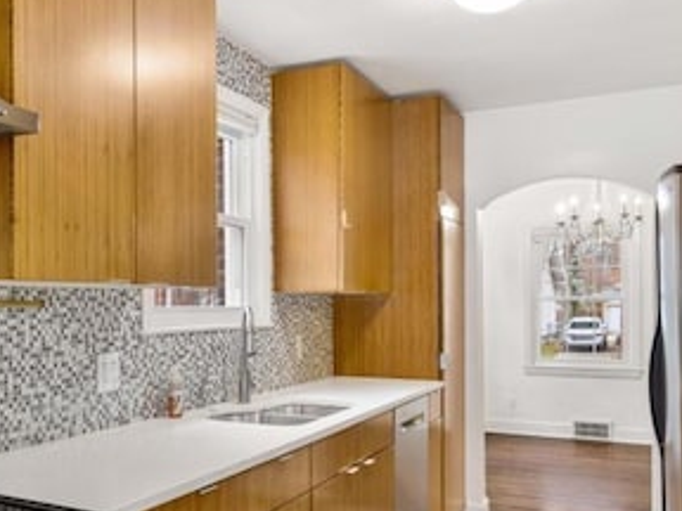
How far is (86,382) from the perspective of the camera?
7.64 feet

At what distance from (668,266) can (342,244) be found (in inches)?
51.5

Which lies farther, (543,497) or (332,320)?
(543,497)

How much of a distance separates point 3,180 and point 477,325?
3.60 m

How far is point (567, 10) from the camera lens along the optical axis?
3338 mm

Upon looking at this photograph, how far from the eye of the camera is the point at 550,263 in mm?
8280

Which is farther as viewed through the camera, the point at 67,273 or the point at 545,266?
the point at 545,266

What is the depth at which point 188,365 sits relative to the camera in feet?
9.74

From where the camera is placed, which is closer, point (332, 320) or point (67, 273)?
point (67, 273)

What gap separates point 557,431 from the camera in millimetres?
8046

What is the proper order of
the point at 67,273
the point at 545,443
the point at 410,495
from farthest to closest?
the point at 545,443, the point at 410,495, the point at 67,273

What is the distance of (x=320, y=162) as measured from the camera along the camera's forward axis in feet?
12.2

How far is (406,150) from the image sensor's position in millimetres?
4461

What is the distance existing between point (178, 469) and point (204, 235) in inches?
33.4

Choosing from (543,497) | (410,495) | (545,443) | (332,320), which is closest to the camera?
(410,495)

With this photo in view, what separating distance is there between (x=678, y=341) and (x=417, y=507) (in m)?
1.42

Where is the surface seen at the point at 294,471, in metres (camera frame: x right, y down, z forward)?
(-0.14, 0.66, 2.38)

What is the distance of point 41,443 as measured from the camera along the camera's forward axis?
6.89ft

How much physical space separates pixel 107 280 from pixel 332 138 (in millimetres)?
1931

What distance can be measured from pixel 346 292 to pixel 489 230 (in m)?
4.81

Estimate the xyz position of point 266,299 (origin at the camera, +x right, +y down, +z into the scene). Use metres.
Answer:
(-0.35, 0.20, 3.60)

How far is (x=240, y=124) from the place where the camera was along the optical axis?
3542mm

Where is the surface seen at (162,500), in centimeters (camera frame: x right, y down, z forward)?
(-39, 54, 166)
